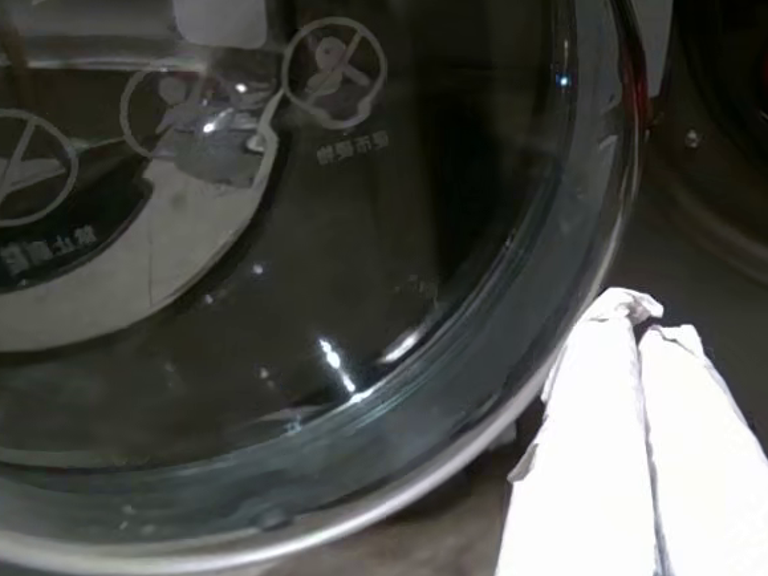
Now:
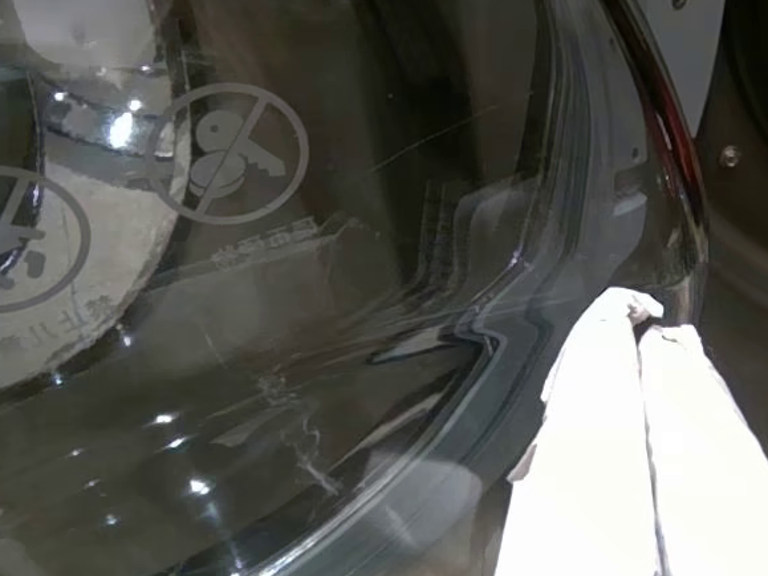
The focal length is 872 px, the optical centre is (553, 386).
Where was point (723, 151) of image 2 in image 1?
[687, 134]
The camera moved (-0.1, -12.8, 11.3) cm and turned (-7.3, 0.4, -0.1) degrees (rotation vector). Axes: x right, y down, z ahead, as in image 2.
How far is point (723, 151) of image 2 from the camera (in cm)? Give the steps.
In image 1: (687, 134)
Lens distortion: small
Without the rotation = (687, 134) rotated by (7.3, -0.4, 0.1) degrees = (687, 9)
Disparity in y = 9 - 151 = -142 px
Pixels from centre = 9 - 386 = -377 px
Depth = (focal length · move down - pixels from centre · move ahead) / disparity = (872 · (-12.8) - (-377) · 11.3) / (-142) = (-11161.6 - (-4260.1)) / (-142) = -6901.5 / (-142) = 48.6 cm
